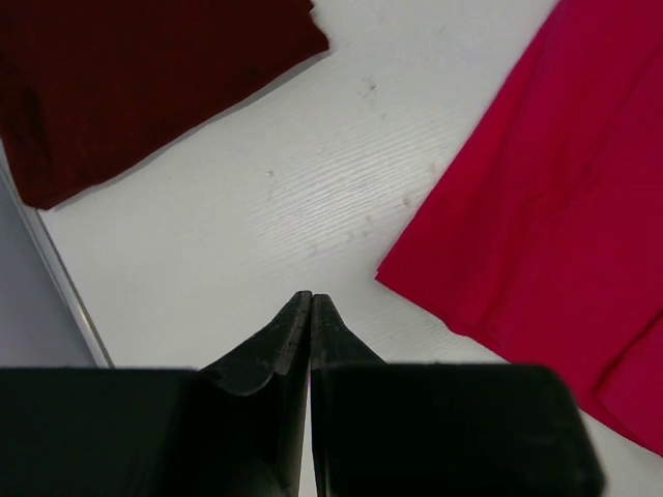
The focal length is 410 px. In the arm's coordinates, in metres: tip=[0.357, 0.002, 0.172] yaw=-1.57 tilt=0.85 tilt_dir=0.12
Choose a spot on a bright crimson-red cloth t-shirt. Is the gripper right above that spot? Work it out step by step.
Bright crimson-red cloth t-shirt: at (532, 247)
Where the gripper would land: (347, 269)
Error right in the picture ≈ 0.129 m
Error up in the picture ≈ 0.018 m
Picture right, in the arm's axes = (cos(yaw), sin(yaw)) = (cos(-1.57), sin(-1.57)) = (0.001, -1.000)
Picture up, in the arm's axes = (-sin(yaw), cos(yaw)) = (1.000, 0.001)
Move = error right × picture right + error up × picture up = 0.129 × (0.001, -1.000) + 0.018 × (1.000, 0.001) = (0.018, -0.129) m
Target = tip + move = (0.357, 0.002) + (0.018, -0.129) = (0.375, -0.127) m
Length of the move = √(0.018² + (-0.129)²) = 0.130 m
Lined up (within 0.02 m)? 0.130 ≥ 0.02, so no
